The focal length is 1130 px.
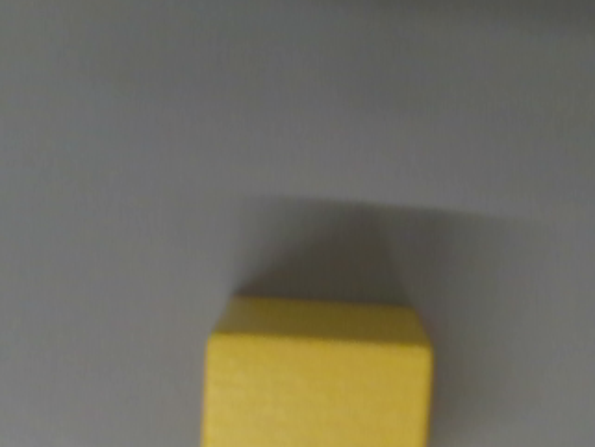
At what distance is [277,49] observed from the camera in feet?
0.814

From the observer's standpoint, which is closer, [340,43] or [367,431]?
[367,431]

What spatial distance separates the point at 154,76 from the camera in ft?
0.819

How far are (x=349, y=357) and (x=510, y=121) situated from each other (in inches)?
2.73

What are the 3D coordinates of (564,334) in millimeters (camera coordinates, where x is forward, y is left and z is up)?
(256, -61, -25)

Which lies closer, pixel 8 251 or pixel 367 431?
pixel 367 431

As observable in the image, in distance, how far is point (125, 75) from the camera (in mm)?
250

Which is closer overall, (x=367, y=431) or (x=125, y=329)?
(x=367, y=431)

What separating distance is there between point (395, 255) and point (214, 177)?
0.044 meters

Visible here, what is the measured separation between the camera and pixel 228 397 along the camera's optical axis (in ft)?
0.710

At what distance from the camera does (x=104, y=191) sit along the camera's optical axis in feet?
0.832

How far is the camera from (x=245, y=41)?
9.77 inches

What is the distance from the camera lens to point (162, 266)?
25.6cm

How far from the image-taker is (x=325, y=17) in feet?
0.810

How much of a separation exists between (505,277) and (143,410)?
0.088 metres

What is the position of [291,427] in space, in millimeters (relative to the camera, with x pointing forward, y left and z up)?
(217, 1, -39)

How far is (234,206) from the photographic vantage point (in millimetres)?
253

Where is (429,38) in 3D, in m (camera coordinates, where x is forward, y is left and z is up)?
(0.247, -0.029, 0.041)

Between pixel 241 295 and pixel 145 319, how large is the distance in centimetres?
2.3

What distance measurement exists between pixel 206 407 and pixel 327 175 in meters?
0.062

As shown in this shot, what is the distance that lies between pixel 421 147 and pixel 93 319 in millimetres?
84
